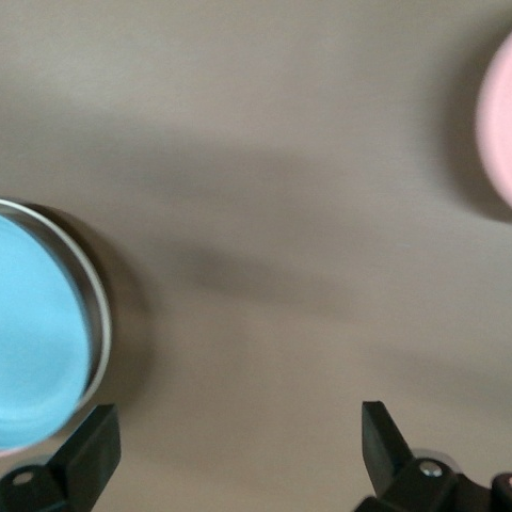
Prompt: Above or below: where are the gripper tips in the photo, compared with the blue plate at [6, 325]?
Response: The gripper tips appear below the blue plate at [6, 325] in the photo.

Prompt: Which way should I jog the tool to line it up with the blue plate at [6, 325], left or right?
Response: Left, that's it.

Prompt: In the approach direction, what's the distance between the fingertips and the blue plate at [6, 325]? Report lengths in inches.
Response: About 6.9 in.

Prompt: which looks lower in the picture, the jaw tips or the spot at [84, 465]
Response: In the picture, the spot at [84, 465] appears lower than the jaw tips.

